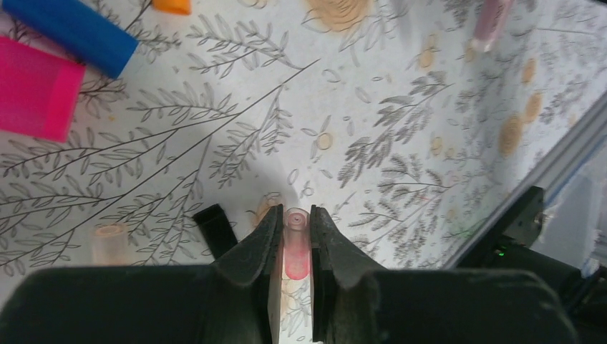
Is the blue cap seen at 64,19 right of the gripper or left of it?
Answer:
My answer: left.
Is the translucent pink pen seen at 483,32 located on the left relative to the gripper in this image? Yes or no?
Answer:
no
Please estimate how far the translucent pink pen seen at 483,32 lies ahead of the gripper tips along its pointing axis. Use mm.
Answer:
Estimated 136 mm.
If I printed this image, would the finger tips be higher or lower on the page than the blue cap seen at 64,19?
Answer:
In the image, the finger tips appear lower than the blue cap seen at 64,19.
